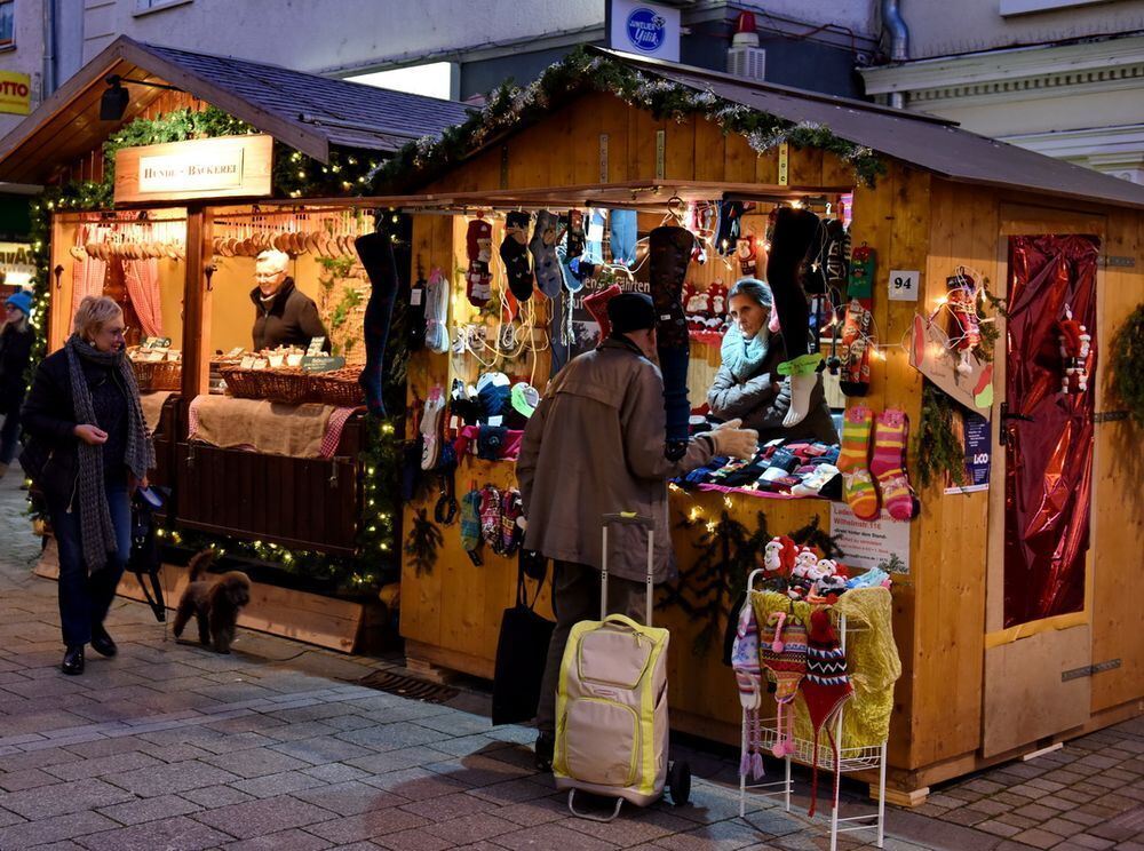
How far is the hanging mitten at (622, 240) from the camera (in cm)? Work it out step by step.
Endpoints: (624, 209), (624, 265)
Physical span ~ 29.9 cm
Apparent span = 265 - 209 = 56 px
Focal length ~ 1520 px
Depth = focal length * physical span / apparent span = 1520 * 29.9 / 56 = 811.6 cm
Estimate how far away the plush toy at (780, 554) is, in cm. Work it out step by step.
Endpoints: (780, 536), (780, 576)
Physical span ~ 16.8 cm
Apparent span = 576 - 536 = 40 px
Depth = focal length * physical span / apparent span = 1520 * 16.8 / 40 = 638.4 cm
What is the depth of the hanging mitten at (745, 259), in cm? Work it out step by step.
Endpoints: (746, 236), (747, 276)
Physical span ~ 24.7 cm
Apparent span = sqrt((747 - 746)**2 + (276 - 236)**2) = 40 px
Depth = focal length * physical span / apparent span = 1520 * 24.7 / 40 = 938.6 cm
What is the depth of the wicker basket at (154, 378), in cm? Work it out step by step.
Endpoints: (135, 376), (182, 375)
Physical span ~ 33.8 cm
Apparent span = sqrt((182 - 135)**2 + (376 - 375)**2) = 47 px
Depth = focal length * physical span / apparent span = 1520 * 33.8 / 47 = 1093.1 cm
